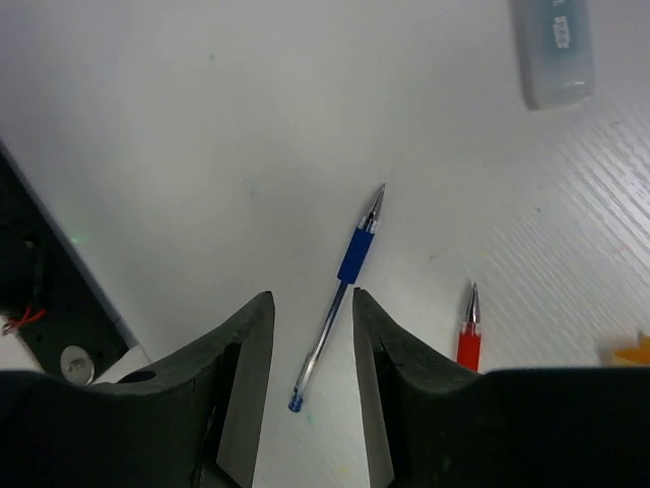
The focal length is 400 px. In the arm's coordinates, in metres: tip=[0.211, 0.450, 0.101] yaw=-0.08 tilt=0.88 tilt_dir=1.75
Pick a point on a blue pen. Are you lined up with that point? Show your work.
Blue pen: pixel (364, 233)
Spot straight below the gripper: (351, 280)
Offset right in the image: about 0.007 m
Offset up in the image: about 0.024 m
Image right, in the arm's axes = (cos(yaw), sin(yaw)) = (cos(-0.08), sin(-0.08)) = (0.997, -0.080)
Image up, in the arm's axes = (-sin(yaw), cos(yaw)) = (0.080, 0.997)
Move = offset right * image right + offset up * image up = 0.007 * (0.997, -0.080) + 0.024 * (0.080, 0.997) = (0.009, 0.023) m
Goal = tip + move = (0.211, 0.450) + (0.009, 0.023) = (0.220, 0.473) m
Distance to move = sqrt(0.009^2 + 0.023^2) = 0.025 m
Lined up (within 0.02 m)? 0.025 >= 0.02, so no
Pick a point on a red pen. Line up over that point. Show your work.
Red pen: pixel (468, 353)
Spot straight below the gripper: (351, 280)
Offset right in the image: about 0.057 m
Offset up in the image: about -0.035 m
Image right, in the arm's axes = (cos(yaw), sin(yaw)) = (cos(-0.08), sin(-0.08)) = (0.997, -0.080)
Image up, in the arm's axes = (-sin(yaw), cos(yaw)) = (0.080, 0.997)
Move = offset right * image right + offset up * image up = 0.057 * (0.997, -0.080) + (-0.035) * (0.080, 0.997) = (0.054, -0.039) m
Goal = tip + move = (0.211, 0.450) + (0.054, -0.039) = (0.265, 0.411) m
Distance to move = sqrt(0.054^2 + (-0.039)^2) = 0.067 m
Lined up already (within 0.02 m)? 0.067 >= 0.02, so no
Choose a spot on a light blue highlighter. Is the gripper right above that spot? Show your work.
Light blue highlighter: pixel (551, 27)
Spot straight below the gripper: (351, 280)
Offset right in the image: about 0.091 m
Offset up in the image: about 0.108 m
Image right, in the arm's axes = (cos(yaw), sin(yaw)) = (cos(-0.08), sin(-0.08)) = (0.997, -0.080)
Image up, in the arm's axes = (-sin(yaw), cos(yaw)) = (0.080, 0.997)
Move = offset right * image right + offset up * image up = 0.091 * (0.997, -0.080) + 0.108 * (0.080, 0.997) = (0.099, 0.100) m
Goal = tip + move = (0.211, 0.450) + (0.099, 0.100) = (0.310, 0.550) m
Distance to move = sqrt(0.099^2 + 0.100^2) = 0.141 m
Lined up (within 0.02 m)? 0.141 >= 0.02, so no
